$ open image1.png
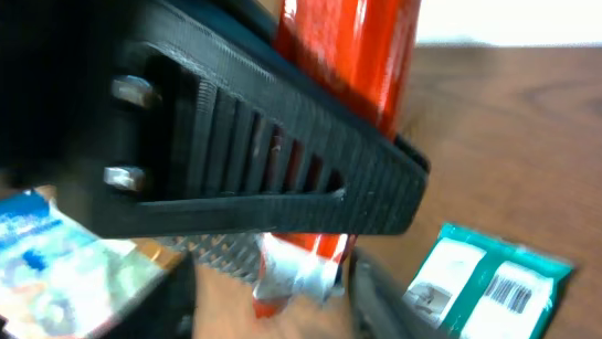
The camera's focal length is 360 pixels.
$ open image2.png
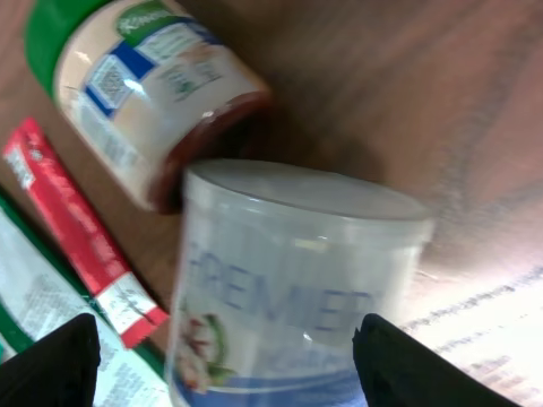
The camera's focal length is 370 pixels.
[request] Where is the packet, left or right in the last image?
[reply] left
